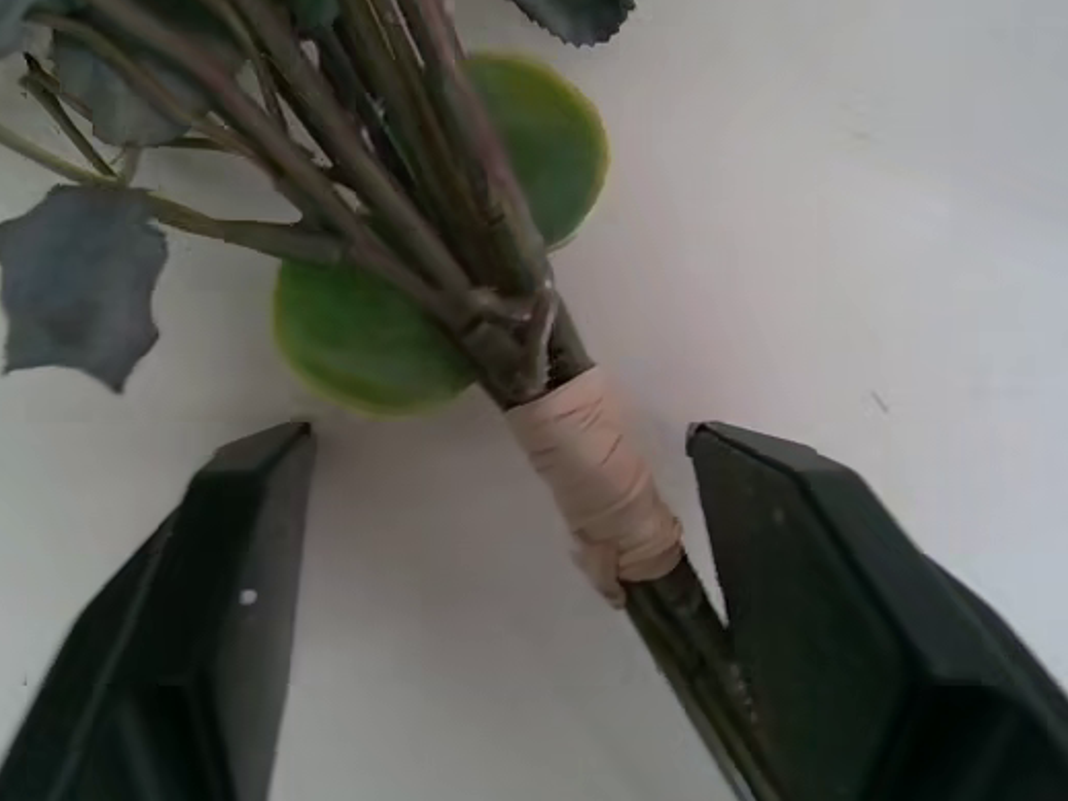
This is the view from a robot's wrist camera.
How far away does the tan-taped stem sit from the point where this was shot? That's 4 inches.
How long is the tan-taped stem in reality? Roughly 1 inch.
